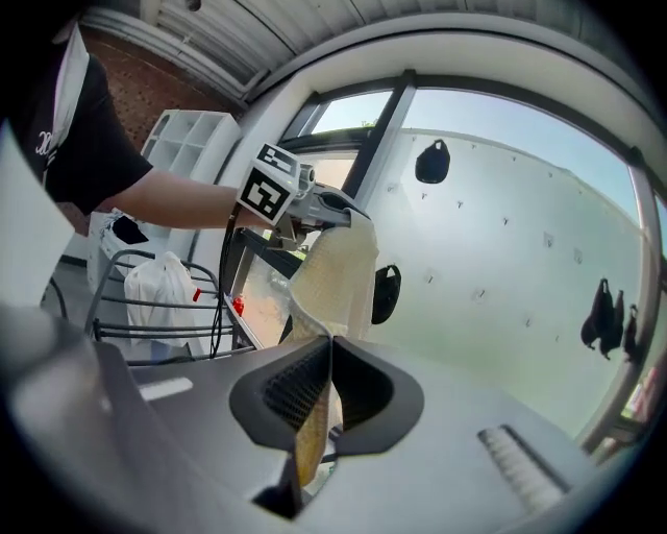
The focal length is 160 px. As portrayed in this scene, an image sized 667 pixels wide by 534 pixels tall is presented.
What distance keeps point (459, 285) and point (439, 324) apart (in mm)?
158

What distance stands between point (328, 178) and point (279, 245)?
2.741ft

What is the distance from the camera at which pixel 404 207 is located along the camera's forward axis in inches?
24.29

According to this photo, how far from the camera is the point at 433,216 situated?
551mm

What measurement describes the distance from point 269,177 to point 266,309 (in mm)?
1344

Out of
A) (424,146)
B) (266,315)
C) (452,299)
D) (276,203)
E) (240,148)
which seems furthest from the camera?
(266,315)

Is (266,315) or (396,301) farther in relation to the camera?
(266,315)

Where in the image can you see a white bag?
[156, 294]

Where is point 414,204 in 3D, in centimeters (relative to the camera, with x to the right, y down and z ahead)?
(33.6, -23.3, 59.7)

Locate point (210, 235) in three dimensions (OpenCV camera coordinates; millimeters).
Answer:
(-948, -196, 1026)

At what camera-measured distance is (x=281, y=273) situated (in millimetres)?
840

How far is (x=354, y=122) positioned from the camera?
89.2 centimetres

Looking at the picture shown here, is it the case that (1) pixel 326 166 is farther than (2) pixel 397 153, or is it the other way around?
(1) pixel 326 166

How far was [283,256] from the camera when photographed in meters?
0.843

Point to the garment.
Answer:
(337, 276)

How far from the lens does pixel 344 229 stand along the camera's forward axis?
0.223m

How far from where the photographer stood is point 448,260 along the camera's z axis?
501 mm

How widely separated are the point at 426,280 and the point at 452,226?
227mm

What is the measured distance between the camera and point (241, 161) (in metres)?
0.977
